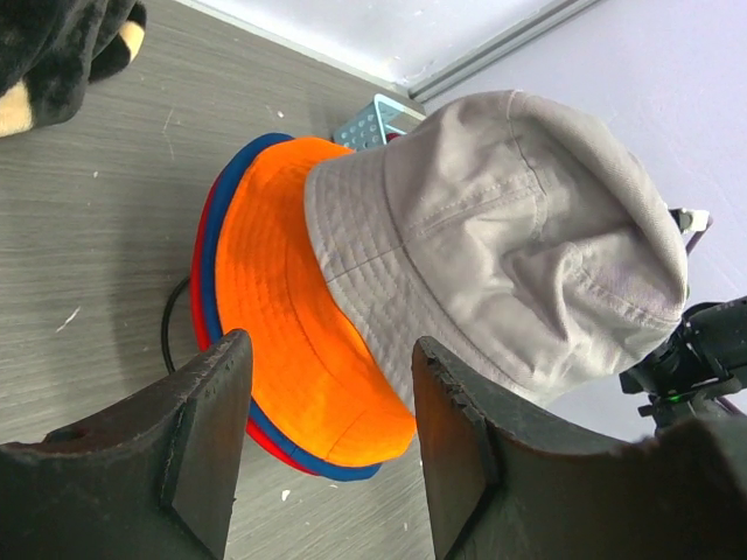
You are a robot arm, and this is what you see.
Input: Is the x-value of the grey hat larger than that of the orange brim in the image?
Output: Yes.
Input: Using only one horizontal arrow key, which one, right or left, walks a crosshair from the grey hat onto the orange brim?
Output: Left.
